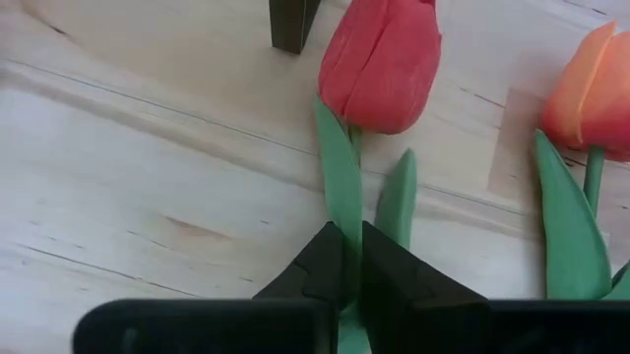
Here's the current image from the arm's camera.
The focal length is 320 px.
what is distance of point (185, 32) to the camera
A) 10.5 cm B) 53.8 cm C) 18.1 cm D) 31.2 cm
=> A
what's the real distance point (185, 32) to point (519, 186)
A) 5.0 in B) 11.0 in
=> A
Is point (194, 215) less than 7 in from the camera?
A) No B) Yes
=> B
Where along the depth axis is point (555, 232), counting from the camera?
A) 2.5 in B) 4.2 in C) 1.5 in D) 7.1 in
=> B
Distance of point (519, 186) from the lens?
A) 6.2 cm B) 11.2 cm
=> B
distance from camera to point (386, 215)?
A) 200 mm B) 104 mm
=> B
